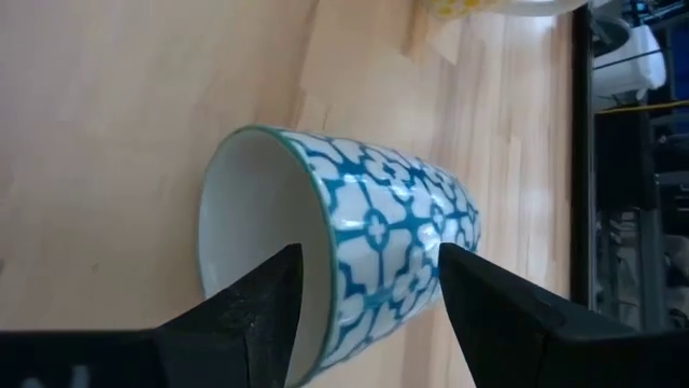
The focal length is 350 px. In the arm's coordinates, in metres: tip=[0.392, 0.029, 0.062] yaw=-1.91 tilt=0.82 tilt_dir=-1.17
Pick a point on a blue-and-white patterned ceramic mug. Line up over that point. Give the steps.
Blue-and-white patterned ceramic mug: at (334, 194)
Where the gripper would land: (376, 256)
Gap right in the image ≈ -0.025 m
Gap up in the image ≈ 0.016 m
Image right, in the arm's axes = (cos(yaw), sin(yaw)) = (cos(-1.91), sin(-1.91)) = (-0.333, -0.943)
Image up, in the arm's axes = (-sin(yaw), cos(yaw)) = (0.943, -0.333)
Move = gap right * image right + gap up * image up = -0.025 * (-0.333, -0.943) + 0.016 * (0.943, -0.333) = (0.023, 0.018) m
Goal = tip + move = (0.392, 0.029) + (0.023, 0.018) = (0.415, 0.047) m
Length of the move = sqrt(0.023^2 + 0.018^2) = 0.029 m
Lined up before moving (within 0.02 m)? 0.029 >= 0.02, so no
